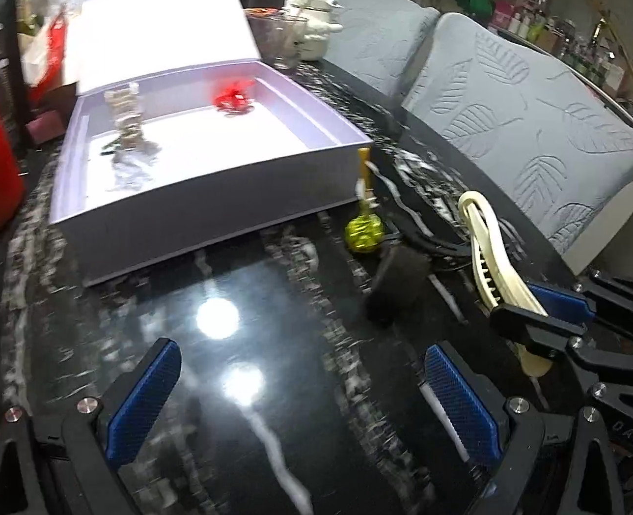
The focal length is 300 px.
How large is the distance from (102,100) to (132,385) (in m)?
0.32

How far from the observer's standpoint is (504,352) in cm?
18.3

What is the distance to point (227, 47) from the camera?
0.29m

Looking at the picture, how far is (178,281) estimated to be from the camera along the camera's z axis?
17.6 cm

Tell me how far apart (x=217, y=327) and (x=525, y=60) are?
0.61 meters

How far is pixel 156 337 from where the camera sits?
15.1 centimetres

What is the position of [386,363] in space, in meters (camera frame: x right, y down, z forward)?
(0.042, 0.063, 0.168)

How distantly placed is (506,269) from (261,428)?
14.5cm

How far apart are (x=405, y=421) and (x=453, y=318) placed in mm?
83

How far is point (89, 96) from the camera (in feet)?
0.72

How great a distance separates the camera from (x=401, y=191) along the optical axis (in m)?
0.28

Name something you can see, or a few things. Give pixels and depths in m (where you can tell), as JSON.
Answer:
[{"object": "green-gold ball pin", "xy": [363, 228], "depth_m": 0.200}, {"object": "glass cup", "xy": [280, 39]}, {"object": "black marble table", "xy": [252, 413], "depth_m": 0.137}, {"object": "silver ornament", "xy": [130, 138], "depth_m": 0.220}, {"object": "red ornament", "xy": [234, 95], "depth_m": 0.311}, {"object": "dark block", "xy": [398, 281], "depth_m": 0.162}]

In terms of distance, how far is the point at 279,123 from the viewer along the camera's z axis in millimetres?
314

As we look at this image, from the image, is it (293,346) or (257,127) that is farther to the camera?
(257,127)

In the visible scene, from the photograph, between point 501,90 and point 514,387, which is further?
point 501,90

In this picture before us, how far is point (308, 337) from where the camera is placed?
0.17 metres

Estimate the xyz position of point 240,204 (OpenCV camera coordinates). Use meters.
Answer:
(-0.049, -0.034, 0.187)

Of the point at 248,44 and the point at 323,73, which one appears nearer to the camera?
the point at 248,44
